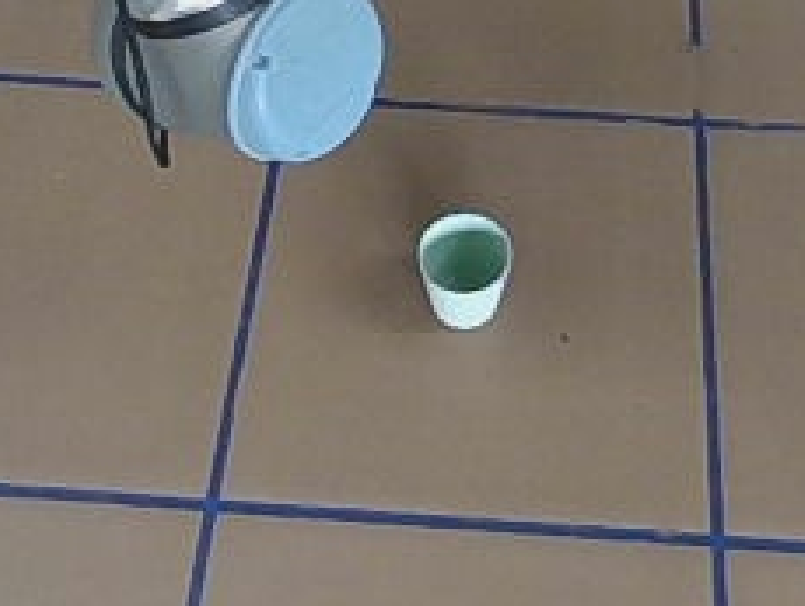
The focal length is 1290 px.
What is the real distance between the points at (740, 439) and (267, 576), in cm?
39.2
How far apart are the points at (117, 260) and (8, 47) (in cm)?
28.7
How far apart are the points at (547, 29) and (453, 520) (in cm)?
51.1
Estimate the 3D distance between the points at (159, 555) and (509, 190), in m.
0.44
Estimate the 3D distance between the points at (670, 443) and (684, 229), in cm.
20.3
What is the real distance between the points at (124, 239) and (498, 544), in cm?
43.0
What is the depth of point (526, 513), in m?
1.02
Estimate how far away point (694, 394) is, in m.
1.08
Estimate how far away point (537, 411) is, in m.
1.07
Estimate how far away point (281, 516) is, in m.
1.02
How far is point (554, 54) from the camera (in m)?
1.28
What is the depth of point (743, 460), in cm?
104.4
